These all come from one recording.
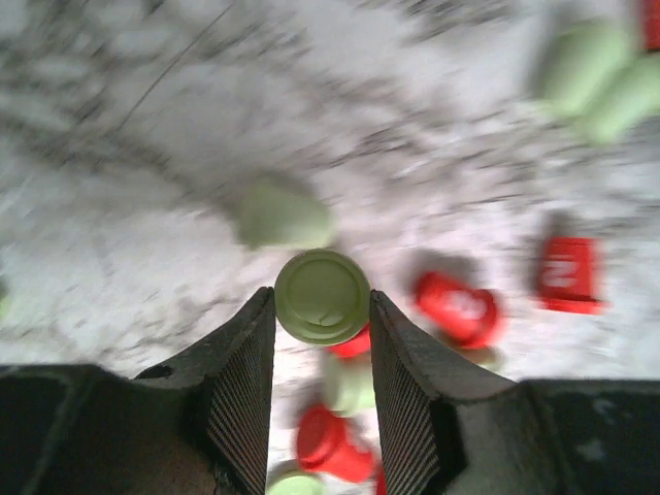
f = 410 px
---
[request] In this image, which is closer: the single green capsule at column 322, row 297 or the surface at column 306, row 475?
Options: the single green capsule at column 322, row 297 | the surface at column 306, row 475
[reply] the single green capsule at column 322, row 297
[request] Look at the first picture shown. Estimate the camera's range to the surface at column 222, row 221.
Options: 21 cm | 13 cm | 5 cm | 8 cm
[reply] 21 cm
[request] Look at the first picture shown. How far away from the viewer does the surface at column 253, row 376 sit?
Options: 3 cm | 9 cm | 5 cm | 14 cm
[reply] 9 cm
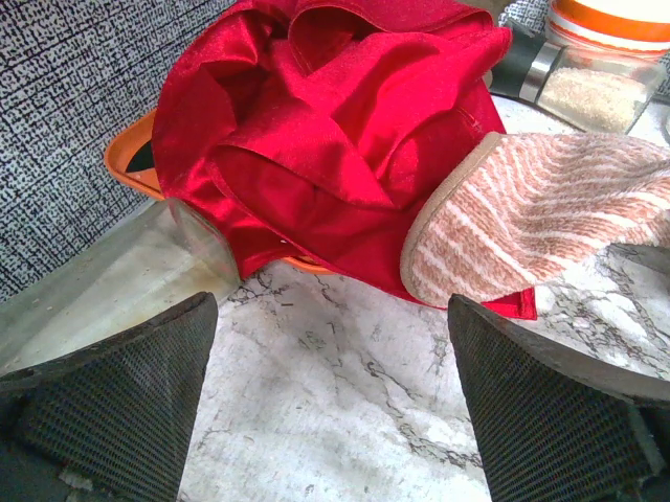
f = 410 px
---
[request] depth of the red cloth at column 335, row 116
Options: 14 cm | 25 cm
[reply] 25 cm
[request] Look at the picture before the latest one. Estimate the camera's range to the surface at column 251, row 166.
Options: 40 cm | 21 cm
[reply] 21 cm
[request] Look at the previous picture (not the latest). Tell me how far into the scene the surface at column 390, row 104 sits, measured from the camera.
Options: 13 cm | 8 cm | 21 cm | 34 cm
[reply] 21 cm
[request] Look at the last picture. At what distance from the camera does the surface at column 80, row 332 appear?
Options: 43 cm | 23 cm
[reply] 23 cm
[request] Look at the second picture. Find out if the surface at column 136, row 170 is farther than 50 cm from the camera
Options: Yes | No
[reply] No
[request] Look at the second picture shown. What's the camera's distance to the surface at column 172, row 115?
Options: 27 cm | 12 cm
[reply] 27 cm
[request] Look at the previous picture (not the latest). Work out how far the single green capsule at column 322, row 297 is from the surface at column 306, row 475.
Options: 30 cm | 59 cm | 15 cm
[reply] 15 cm
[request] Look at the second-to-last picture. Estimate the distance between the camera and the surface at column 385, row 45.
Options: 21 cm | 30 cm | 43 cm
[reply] 21 cm
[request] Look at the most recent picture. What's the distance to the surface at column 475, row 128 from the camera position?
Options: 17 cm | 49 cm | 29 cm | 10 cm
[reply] 29 cm
